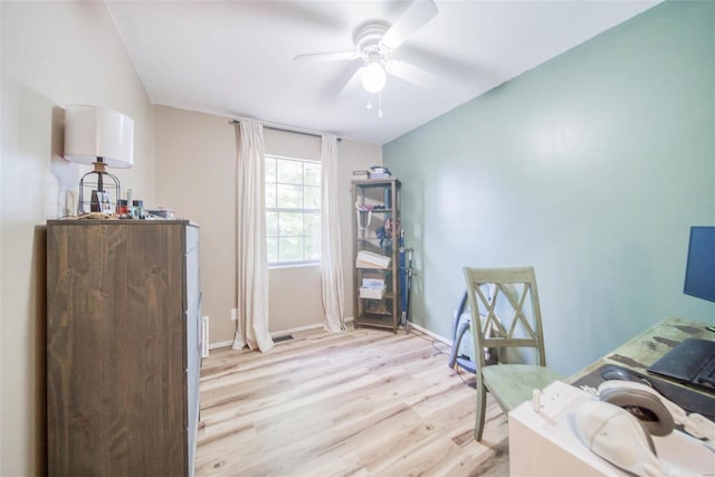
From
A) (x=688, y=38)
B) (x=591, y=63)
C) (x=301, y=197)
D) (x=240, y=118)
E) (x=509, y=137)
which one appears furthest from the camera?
(x=301, y=197)

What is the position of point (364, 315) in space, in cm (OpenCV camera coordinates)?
(10, 106, 354)

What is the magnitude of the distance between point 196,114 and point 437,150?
2.58 m

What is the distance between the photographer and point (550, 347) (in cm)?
195

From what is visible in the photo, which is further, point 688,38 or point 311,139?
point 311,139

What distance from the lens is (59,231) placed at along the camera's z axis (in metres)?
0.89

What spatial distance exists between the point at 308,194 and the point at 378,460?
2714 mm

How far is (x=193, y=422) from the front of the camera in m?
1.28

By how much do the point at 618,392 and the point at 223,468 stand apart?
1725 millimetres

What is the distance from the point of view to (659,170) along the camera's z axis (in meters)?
1.43

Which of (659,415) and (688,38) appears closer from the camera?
(659,415)

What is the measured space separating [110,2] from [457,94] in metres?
2.47

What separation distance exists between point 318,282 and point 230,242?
1140 mm

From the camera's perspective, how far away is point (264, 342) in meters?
2.72

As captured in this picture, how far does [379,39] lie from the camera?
1.54m

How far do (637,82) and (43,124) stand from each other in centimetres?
285

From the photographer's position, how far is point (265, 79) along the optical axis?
6.90ft

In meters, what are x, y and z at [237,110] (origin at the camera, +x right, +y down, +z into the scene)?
(-1.22, -1.31, 2.62)

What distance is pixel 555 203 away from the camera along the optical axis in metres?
1.89

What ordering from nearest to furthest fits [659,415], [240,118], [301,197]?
[659,415] < [240,118] < [301,197]

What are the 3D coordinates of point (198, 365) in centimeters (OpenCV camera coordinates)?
(-99, 79, 160)

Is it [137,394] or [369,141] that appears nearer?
[137,394]

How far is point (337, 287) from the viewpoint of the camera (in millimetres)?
3326
